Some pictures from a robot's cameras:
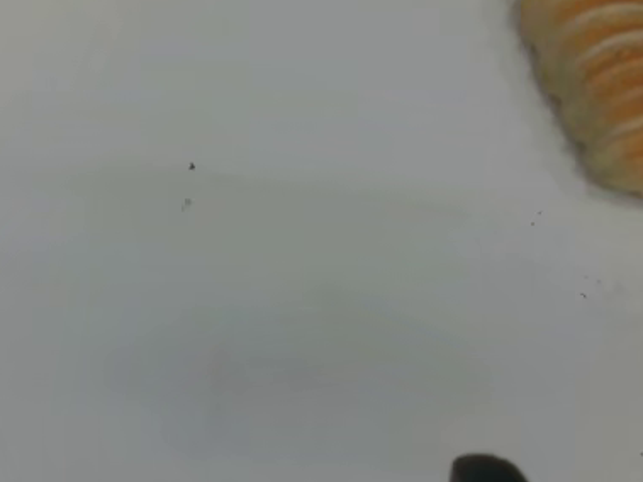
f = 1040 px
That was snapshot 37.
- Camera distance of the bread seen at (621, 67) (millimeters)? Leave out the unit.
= 503
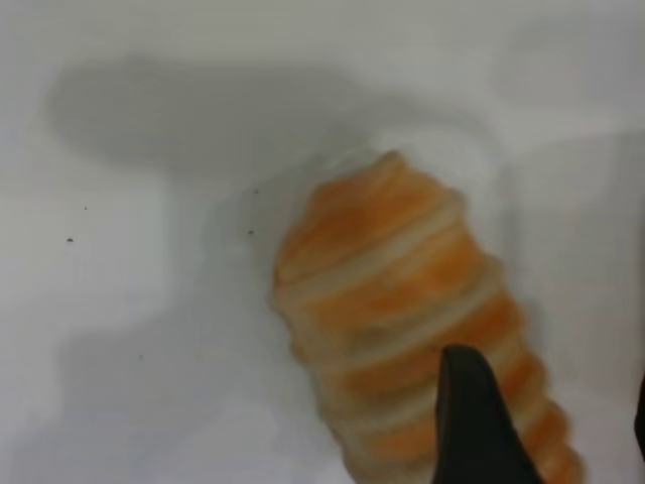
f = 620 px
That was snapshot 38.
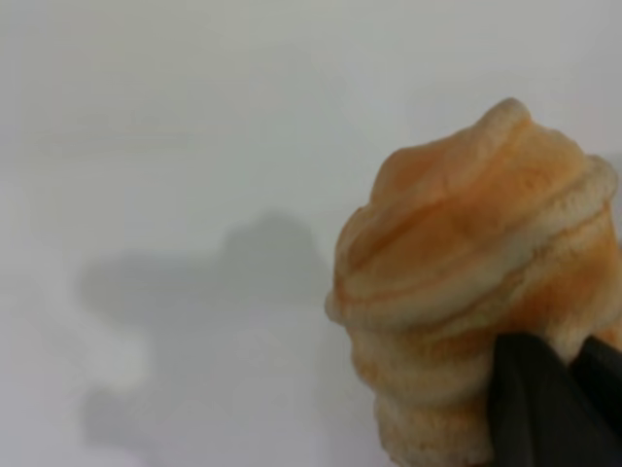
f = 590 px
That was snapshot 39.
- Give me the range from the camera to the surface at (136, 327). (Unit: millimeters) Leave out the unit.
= 293
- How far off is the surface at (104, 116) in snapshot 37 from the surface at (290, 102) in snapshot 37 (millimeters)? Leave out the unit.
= 94
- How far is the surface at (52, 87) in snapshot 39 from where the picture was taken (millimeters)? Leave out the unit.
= 297
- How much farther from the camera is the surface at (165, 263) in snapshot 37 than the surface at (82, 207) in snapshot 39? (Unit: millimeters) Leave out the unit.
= 182
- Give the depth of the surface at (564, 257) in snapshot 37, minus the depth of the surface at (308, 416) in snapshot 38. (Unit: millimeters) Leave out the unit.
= 288
